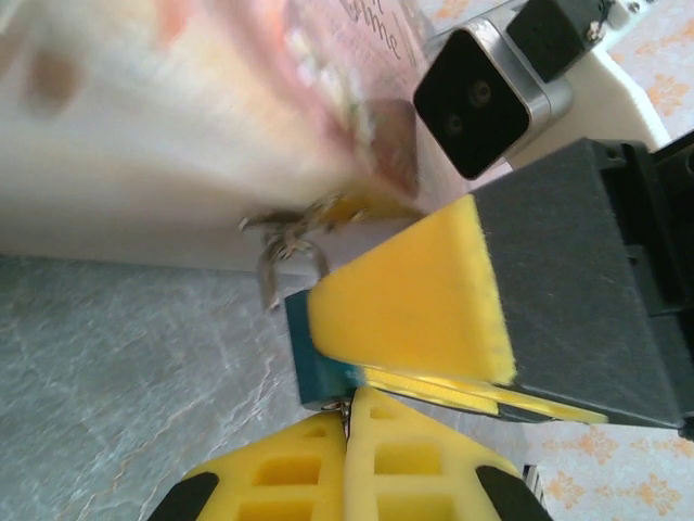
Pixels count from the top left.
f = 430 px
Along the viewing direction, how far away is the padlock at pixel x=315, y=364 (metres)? 0.09 m
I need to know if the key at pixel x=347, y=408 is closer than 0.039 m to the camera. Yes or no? no
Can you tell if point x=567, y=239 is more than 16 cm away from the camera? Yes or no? no
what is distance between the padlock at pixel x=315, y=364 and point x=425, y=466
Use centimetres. 3 cm
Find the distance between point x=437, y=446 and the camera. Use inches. 3 in
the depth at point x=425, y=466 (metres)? 0.07 m
